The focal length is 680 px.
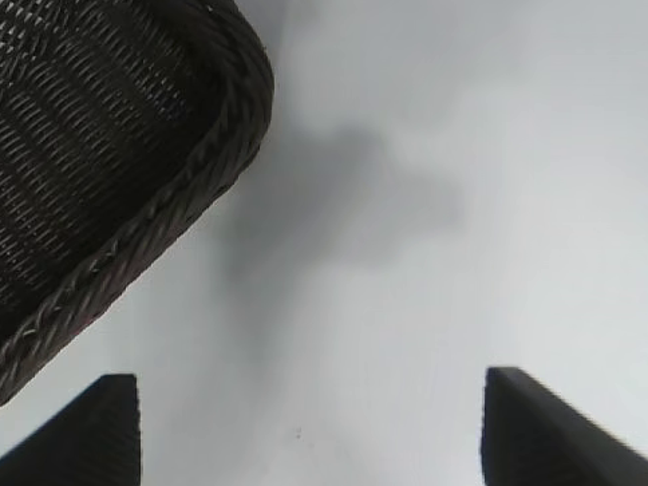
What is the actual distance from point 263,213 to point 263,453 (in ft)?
0.364

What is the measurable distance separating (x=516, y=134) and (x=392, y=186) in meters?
0.057

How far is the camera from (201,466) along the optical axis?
0.319 m

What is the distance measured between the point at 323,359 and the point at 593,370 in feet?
0.370

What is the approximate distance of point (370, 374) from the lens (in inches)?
12.03

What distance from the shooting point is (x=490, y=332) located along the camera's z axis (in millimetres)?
296

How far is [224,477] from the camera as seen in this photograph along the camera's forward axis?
31.6 centimetres

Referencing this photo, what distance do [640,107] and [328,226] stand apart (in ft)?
0.458

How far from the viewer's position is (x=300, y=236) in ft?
1.054

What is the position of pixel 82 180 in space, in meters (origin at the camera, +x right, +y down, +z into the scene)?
(-0.124, -0.032, 0.350)

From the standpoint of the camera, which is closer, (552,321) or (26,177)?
(552,321)

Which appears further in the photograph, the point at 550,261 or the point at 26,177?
the point at 26,177

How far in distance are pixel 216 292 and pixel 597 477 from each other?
0.257m

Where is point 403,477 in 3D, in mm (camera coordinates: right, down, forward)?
(34, 101, 297)

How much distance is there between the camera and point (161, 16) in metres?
0.344

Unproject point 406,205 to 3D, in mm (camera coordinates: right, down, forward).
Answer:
(37, -17, 310)

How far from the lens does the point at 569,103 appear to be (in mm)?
299

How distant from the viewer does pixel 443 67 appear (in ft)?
1.029

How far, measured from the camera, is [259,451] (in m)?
0.314

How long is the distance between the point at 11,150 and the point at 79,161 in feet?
0.138
